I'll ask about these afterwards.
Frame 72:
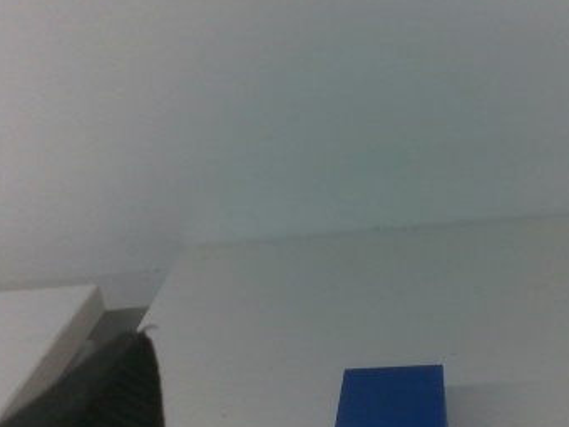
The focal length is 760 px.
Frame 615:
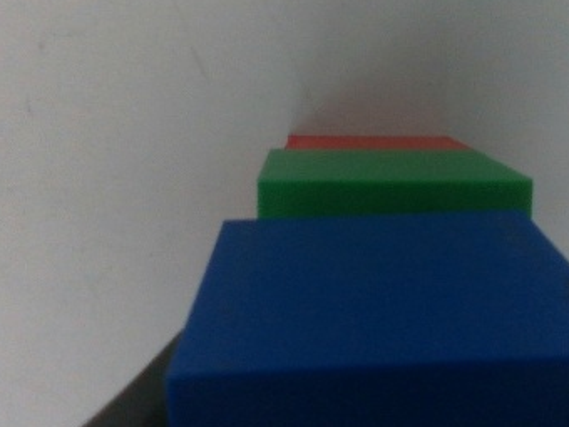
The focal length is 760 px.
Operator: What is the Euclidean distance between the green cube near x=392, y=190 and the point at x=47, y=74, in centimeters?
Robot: 12.2
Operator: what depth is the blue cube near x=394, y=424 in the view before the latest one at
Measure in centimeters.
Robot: 34.0
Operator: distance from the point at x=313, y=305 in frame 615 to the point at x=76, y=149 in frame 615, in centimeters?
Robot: 14.1
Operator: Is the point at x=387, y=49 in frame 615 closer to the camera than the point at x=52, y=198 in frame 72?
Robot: Yes
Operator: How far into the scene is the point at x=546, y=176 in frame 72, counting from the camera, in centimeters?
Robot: 60.7
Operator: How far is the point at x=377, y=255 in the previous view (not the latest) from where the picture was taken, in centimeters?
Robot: 60.8
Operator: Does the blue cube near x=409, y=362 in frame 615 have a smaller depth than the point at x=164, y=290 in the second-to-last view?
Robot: Yes
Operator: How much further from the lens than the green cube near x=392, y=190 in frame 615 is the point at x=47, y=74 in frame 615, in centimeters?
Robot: 7.4
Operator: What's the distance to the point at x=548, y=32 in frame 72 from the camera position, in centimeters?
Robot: 55.8
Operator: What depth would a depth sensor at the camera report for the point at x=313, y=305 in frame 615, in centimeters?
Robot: 11.1
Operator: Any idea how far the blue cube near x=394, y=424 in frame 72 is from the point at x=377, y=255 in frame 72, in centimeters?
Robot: 27.5
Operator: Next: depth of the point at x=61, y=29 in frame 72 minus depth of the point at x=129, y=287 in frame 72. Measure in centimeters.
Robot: -9.3
